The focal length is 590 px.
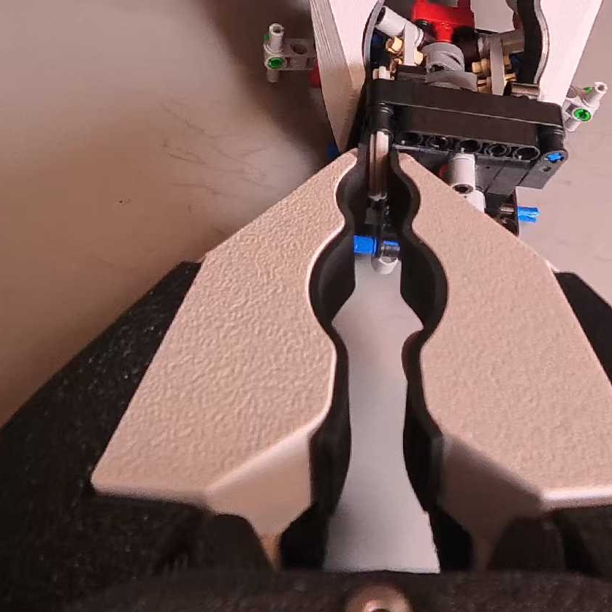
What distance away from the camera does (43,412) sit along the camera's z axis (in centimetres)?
8.0

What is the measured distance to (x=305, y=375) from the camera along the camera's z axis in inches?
3.15

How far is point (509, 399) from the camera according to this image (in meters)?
0.07

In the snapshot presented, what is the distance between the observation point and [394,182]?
0.401 feet

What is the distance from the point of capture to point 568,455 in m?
0.07

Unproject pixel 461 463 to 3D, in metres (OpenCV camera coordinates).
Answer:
(0.019, 0.018, 0.071)

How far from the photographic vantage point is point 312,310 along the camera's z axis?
88 mm

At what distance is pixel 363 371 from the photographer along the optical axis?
172mm

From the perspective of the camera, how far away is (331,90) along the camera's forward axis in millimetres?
168

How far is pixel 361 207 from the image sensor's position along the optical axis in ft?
0.41
